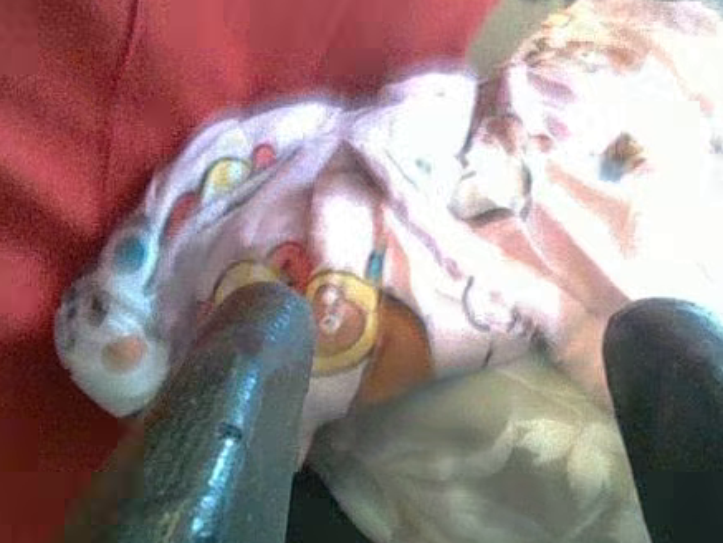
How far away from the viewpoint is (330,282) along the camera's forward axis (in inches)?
16.95

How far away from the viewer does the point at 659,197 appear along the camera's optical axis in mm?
486

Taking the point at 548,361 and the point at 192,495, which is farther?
the point at 548,361

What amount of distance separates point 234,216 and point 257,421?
0.421 m

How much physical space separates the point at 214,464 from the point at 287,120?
50.5 centimetres

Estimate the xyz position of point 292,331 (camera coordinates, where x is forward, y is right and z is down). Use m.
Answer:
(0.091, -0.009, 0.008)

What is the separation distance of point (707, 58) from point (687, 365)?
1016 millimetres

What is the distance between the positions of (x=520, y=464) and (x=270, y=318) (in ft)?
1.300

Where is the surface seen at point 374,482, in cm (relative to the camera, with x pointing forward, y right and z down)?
(52.5, 1.1, 16.7)

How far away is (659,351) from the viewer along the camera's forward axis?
3.17 inches

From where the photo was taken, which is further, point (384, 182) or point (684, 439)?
point (384, 182)

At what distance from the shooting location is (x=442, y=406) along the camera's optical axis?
455 mm

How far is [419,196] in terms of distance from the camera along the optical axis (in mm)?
486

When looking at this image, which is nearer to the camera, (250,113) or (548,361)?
(548,361)

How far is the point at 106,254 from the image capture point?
1.437 feet

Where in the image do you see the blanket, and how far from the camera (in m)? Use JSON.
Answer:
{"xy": [426, 206], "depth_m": 0.483}

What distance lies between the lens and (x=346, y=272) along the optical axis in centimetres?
43.2

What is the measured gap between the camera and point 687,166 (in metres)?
0.504
